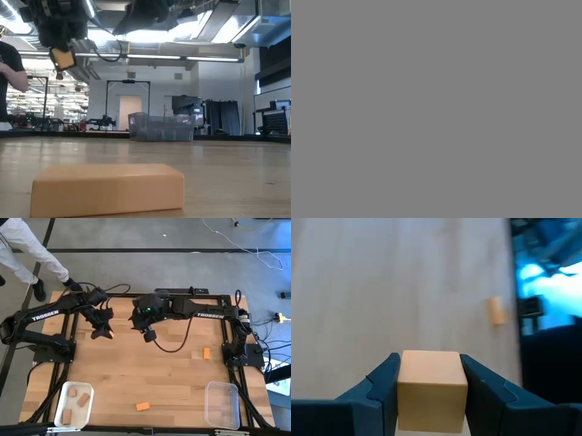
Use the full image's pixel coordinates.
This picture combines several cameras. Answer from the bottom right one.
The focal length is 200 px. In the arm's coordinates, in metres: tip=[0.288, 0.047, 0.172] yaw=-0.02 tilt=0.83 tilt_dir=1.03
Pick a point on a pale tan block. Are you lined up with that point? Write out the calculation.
Pale tan block: at (432, 390)
Where the gripper would land if lowered vertically: (431, 363)
Error right in the image ~ -0.011 m
Error up in the image ~ -0.015 m
Image right, in the arm's axes = (cos(yaw), sin(yaw)) = (cos(-0.02), sin(-0.02)) = (1.000, -0.020)
Image up, in the arm's axes = (-sin(yaw), cos(yaw)) = (0.020, 1.000)
Move = error right * image right + error up * image up = -0.011 * (1.000, -0.020) + (-0.015) * (0.020, 1.000) = (-0.011, -0.015) m
Goal = tip + move = (0.288, 0.047) + (-0.011, -0.015) = (0.277, 0.032) m
Distance to move = sqrt((-0.011)**2 + (-0.015)**2) = 0.019 m
Lined up (within 0.02 m)? 0.019 < 0.02, so yes
